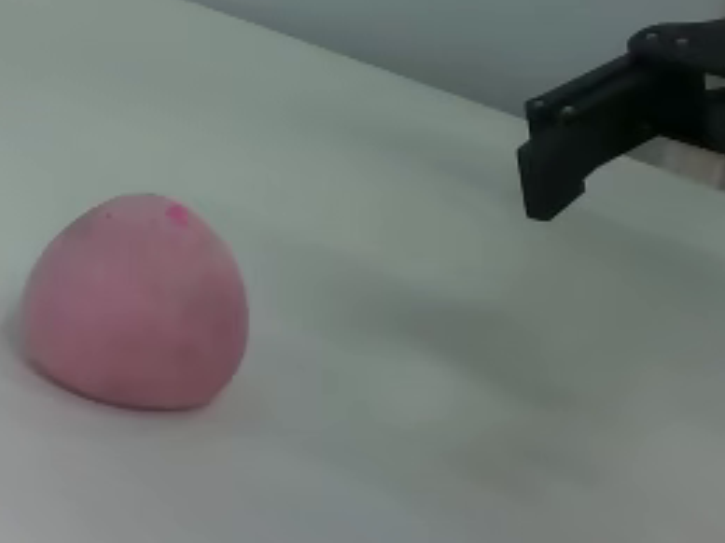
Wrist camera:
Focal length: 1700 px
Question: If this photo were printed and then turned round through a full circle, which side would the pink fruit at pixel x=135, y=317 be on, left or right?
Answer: Left.

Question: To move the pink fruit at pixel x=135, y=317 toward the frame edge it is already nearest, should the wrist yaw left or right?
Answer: Right.

